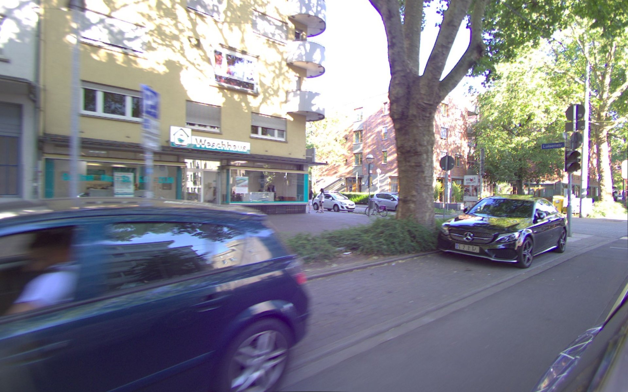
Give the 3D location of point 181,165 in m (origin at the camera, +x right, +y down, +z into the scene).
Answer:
(-6.03, -1.21, 15.23)

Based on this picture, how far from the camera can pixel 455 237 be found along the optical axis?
719 cm

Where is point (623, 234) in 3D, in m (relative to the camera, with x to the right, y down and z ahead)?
(11.62, 1.51, 12.02)

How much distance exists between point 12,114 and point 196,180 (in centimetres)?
892

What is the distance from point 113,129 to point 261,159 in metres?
7.10

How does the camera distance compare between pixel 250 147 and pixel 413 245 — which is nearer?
pixel 413 245

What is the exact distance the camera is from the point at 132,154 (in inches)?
651

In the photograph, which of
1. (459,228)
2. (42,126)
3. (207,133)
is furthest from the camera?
(207,133)

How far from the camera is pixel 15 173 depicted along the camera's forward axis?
459 inches

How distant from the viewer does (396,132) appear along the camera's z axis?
27.9 ft

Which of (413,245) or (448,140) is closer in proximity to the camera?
(413,245)

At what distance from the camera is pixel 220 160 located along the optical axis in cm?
1939

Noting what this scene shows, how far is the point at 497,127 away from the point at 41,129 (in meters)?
45.7

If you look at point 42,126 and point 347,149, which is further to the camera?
point 347,149

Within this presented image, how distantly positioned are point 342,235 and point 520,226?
3.80 meters

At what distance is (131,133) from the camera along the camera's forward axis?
13868mm

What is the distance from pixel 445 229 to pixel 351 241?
2.21 m

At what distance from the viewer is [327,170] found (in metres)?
49.3

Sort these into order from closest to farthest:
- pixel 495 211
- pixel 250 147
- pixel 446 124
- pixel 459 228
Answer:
pixel 459 228 < pixel 495 211 < pixel 250 147 < pixel 446 124

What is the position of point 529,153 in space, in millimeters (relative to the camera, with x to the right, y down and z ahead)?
(25056, -4247, 37019)

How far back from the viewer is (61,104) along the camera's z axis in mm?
12382

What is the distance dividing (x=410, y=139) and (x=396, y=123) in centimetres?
57

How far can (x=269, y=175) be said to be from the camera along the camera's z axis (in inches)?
890
